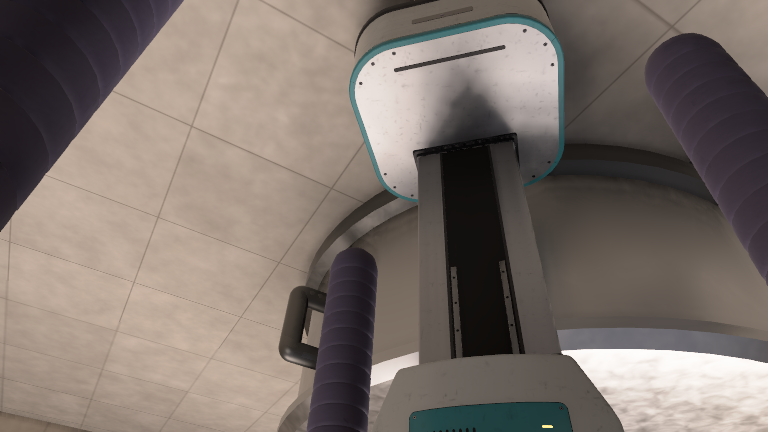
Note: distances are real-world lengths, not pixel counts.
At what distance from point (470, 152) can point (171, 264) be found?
4.827ft

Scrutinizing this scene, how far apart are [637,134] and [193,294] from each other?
1916 millimetres

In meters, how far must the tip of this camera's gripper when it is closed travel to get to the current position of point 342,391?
0.082

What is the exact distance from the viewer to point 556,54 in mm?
1086

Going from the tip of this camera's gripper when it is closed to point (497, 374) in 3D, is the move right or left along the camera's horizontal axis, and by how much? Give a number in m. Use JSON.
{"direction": "right", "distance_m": 0.135}

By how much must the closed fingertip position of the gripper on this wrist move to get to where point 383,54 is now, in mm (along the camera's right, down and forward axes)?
(-8, -329, 966)

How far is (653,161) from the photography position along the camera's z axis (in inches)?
60.61

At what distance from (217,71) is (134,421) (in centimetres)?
295.8

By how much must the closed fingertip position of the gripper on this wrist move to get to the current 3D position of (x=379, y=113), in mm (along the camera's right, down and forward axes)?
(-18, -221, 1077)

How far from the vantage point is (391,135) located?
49.61 inches

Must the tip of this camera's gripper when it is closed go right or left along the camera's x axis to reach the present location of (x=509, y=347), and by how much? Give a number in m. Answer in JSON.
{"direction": "right", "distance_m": 0.209}

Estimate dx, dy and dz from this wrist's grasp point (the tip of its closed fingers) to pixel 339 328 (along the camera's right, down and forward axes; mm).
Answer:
(-21, 65, 14)

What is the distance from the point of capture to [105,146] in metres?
1.665

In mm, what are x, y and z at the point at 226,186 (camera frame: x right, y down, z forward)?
(-564, -106, 1772)

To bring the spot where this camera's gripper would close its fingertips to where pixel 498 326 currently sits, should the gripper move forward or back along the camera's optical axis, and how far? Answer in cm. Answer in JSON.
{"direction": "forward", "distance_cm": 75.0}

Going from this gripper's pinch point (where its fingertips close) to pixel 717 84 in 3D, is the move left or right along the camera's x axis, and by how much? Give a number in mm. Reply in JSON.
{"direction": "right", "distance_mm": 59}

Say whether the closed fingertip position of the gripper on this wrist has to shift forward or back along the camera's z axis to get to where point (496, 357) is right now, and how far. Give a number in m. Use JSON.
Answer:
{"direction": "forward", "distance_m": 0.499}

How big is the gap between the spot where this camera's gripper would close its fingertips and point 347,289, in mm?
63

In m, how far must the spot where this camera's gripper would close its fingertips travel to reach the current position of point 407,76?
1.045

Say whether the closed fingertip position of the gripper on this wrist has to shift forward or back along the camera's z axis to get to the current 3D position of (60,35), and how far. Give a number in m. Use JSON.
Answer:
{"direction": "back", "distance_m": 0.084}
